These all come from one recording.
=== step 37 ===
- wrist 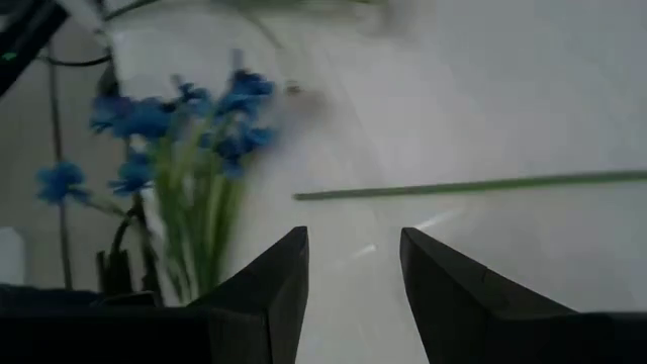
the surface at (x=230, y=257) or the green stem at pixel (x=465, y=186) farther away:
the surface at (x=230, y=257)
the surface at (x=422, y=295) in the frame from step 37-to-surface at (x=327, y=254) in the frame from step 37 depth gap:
12.2 centimetres
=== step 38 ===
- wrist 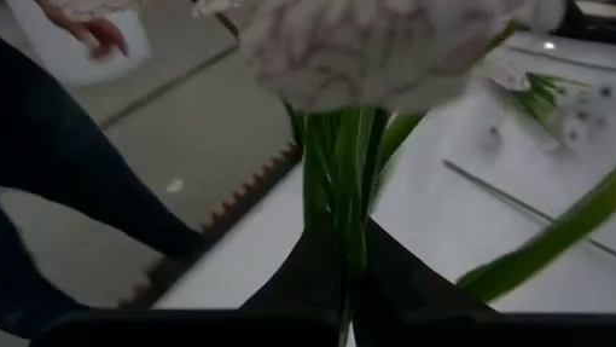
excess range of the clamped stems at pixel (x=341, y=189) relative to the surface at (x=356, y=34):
2.7 centimetres
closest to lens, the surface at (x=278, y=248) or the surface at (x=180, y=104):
the surface at (x=278, y=248)
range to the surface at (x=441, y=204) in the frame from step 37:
18.2 centimetres
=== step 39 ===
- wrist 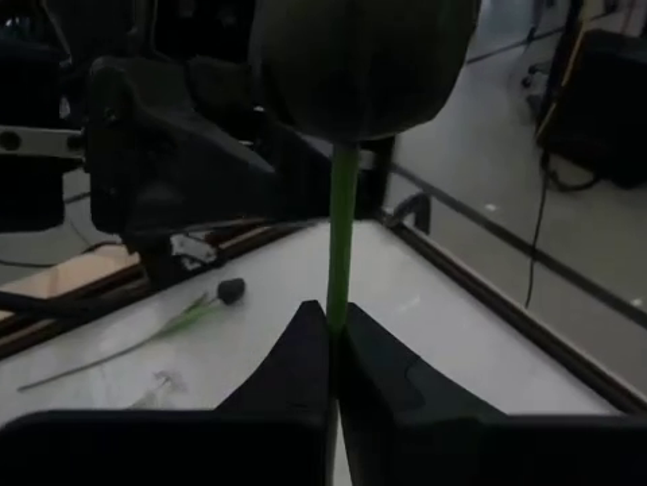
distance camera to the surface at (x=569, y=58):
219.2 centimetres
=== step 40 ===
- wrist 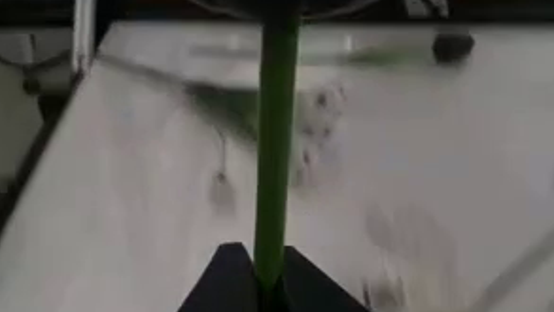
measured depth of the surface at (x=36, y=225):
53.3 centimetres
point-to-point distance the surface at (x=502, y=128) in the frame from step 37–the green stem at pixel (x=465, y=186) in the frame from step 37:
3.5 centimetres
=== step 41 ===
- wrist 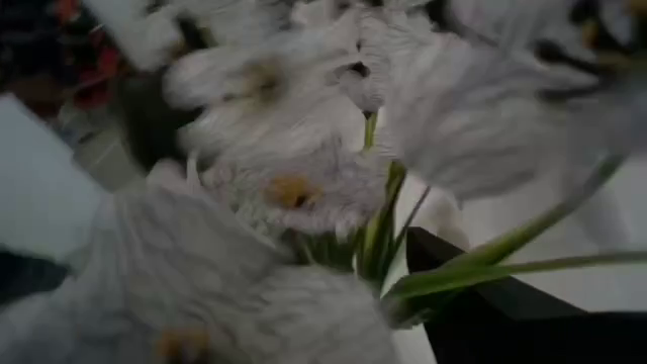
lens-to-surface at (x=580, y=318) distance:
4.4 centimetres
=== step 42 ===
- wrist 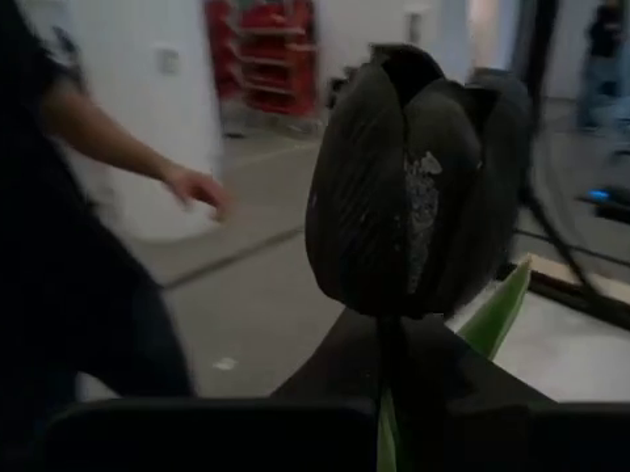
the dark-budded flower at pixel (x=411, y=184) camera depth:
7.9 centimetres
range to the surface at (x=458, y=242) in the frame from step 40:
52.5 centimetres
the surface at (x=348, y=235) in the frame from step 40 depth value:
53.0 centimetres
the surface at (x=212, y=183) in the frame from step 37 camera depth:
24.3 centimetres
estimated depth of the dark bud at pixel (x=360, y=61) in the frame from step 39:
6.7 centimetres
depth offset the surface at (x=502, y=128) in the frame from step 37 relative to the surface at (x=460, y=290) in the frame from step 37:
10.5 centimetres
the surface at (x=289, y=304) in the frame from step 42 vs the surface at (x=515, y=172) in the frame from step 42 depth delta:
228.8 centimetres
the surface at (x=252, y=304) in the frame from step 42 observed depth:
238.4 centimetres
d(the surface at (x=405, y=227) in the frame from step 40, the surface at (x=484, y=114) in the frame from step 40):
19.4 centimetres
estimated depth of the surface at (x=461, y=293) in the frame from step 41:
7.3 centimetres
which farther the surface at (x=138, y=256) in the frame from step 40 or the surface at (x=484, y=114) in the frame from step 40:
the surface at (x=484, y=114) in the frame from step 40
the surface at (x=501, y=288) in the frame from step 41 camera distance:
6.7 centimetres
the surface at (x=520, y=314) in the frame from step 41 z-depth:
5.7 centimetres
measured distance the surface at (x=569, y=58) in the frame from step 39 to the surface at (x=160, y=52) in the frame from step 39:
250.2 centimetres
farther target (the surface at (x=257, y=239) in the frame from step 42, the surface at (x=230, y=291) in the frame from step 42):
the surface at (x=257, y=239) in the frame from step 42
